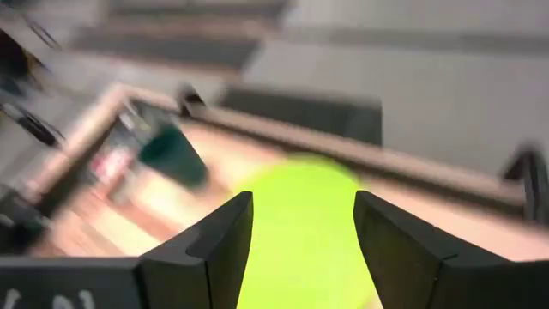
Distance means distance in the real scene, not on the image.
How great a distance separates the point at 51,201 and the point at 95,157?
0.120 metres

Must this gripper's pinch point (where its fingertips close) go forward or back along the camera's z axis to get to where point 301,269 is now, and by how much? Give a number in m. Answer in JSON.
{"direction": "forward", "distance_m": 0.255}

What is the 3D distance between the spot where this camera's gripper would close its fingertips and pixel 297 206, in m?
0.309

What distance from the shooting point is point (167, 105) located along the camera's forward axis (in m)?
0.614

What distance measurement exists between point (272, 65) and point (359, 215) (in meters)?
1.960

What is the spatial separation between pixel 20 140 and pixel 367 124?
9.692 ft

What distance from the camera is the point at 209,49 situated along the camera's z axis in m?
2.299

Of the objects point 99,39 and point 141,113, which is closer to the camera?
point 141,113

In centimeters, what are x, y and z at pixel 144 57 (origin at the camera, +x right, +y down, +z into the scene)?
(-124.7, -93.1, 257.6)

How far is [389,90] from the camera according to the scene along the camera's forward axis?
1.532 meters

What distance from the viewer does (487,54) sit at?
1458 mm

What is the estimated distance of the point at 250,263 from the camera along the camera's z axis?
15.33 inches

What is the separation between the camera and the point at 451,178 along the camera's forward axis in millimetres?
355

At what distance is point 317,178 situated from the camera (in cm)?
40.6

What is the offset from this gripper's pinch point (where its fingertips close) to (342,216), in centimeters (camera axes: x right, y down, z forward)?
(7.9, 6.4, 27.4)

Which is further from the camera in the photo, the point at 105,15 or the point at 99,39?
the point at 105,15

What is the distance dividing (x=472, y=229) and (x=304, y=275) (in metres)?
0.210

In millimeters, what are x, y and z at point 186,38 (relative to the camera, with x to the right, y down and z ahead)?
(-833, -1080, 2516)

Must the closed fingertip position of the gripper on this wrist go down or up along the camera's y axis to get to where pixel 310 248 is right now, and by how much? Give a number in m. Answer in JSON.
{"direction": "down", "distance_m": 0.106}

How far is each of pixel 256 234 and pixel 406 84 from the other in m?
1.424

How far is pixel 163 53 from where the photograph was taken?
98.05 inches

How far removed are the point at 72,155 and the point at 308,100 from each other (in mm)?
1274

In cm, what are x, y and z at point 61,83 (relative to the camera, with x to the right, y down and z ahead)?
(-223.2, -75.2, 282.6)

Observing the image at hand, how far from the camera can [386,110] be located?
4.820ft

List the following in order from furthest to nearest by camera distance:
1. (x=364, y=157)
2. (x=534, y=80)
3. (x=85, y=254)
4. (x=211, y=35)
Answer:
(x=211, y=35)
(x=534, y=80)
(x=85, y=254)
(x=364, y=157)

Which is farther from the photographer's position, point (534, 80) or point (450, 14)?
point (450, 14)

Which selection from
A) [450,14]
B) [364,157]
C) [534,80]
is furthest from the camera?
[450,14]
